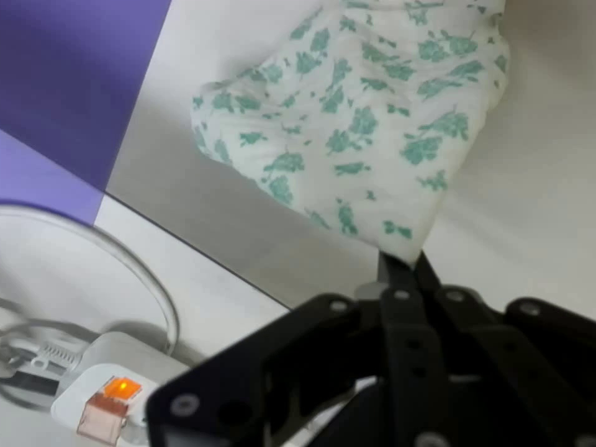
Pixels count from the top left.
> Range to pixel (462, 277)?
~42.5 centimeters
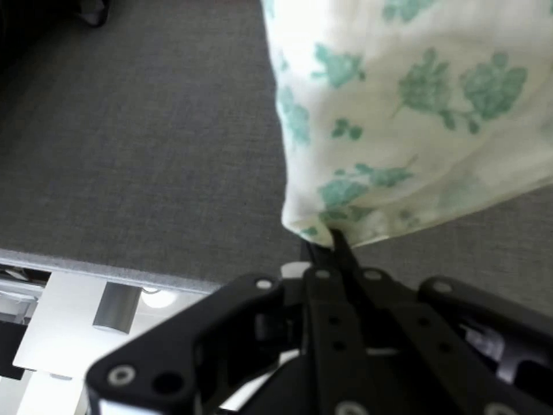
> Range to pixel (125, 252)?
~39.7 centimeters
